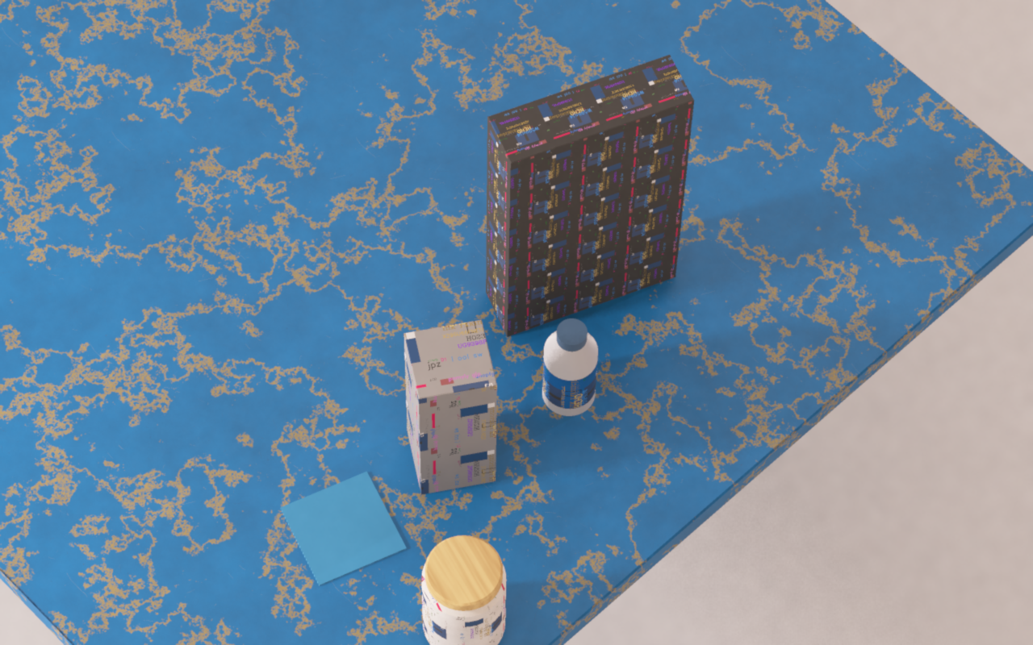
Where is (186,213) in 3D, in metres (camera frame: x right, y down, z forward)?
(-0.342, -0.113, 3.433)

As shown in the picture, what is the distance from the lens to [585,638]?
12.922 feet

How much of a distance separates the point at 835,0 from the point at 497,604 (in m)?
1.539

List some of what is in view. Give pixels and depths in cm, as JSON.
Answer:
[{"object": "jar", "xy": [463, 593], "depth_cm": 308.4}, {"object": "tile", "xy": [343, 528], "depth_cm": 325.1}]

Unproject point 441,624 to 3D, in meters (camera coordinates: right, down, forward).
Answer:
(-0.070, 0.284, 3.121)

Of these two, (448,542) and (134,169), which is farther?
(134,169)

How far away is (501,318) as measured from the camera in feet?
11.018

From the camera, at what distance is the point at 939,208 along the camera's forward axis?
11.312 feet

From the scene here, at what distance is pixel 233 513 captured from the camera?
326.1cm

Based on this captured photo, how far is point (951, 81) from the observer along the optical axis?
434.5cm

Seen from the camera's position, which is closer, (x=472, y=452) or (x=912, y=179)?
(x=472, y=452)

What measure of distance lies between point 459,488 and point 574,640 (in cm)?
70.4

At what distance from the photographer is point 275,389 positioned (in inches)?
131.12

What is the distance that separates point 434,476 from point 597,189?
1.068ft

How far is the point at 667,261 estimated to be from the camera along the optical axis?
3366 mm

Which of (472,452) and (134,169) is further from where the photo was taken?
(134,169)

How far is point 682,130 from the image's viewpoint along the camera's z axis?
3.157 m

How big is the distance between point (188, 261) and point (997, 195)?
842mm
